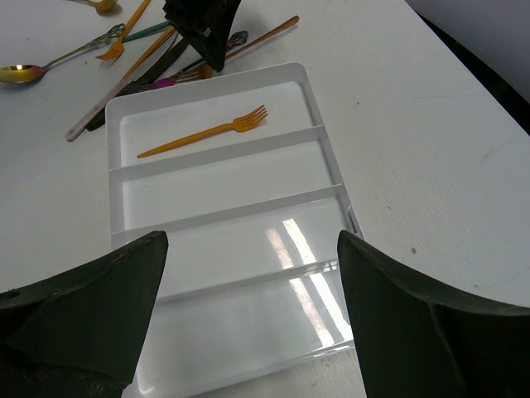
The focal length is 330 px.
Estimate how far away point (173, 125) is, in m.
0.44
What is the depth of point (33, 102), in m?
0.47
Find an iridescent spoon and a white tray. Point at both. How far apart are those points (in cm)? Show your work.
Iridescent spoon: pixel (19, 74), depth: about 46.3 cm
White tray: pixel (251, 206), depth: about 38.3 cm
Offset in the image plane: about 38.8 cm
Depth offset = 46.3 - 38.3 = 8.0 cm
Straight-line distance = sqrt(offset in the image plane^2 + depth offset^2) = sqrt(38.8^2 + 8.0^2) = 39.6 cm
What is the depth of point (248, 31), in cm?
49.8
